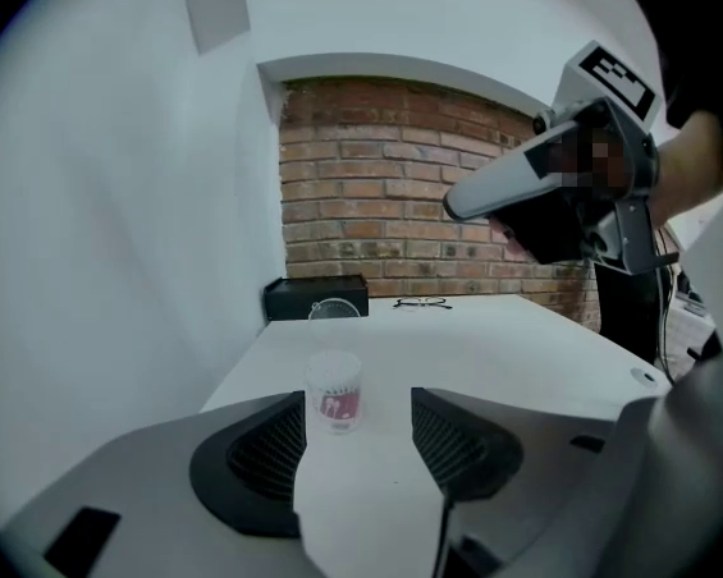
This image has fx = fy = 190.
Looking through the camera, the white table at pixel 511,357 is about 27.4 cm away.
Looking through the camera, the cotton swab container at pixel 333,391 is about 14.8 cm away.
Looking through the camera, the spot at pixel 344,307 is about 43.4 cm away.
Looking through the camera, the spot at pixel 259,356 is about 29.8 cm away.
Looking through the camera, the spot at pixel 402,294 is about 58.9 cm away.
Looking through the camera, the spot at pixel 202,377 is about 20.8 cm away.
